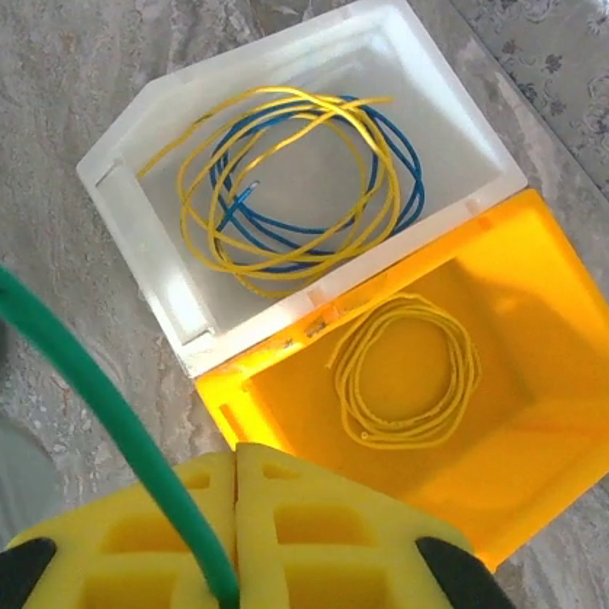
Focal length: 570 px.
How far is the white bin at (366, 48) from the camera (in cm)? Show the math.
Real size ~ 18.8 cm
Edges: (125, 258), (449, 69)
Apparent size = sqrt((449 - 125)**2 + (258 - 69)**2) = 375 px
Depth = focal length * real size / apparent size = 570 * 18.8 / 375 = 28.6 cm
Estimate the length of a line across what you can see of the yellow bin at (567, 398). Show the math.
Real size ~ 12.2 cm
Edges: (362, 285), (527, 539)
Apparent size = sqrt((527 - 362)**2 + (539 - 285)**2) = 303 px
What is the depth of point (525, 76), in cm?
39.8
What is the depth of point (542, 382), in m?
0.31
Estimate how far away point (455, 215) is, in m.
0.26
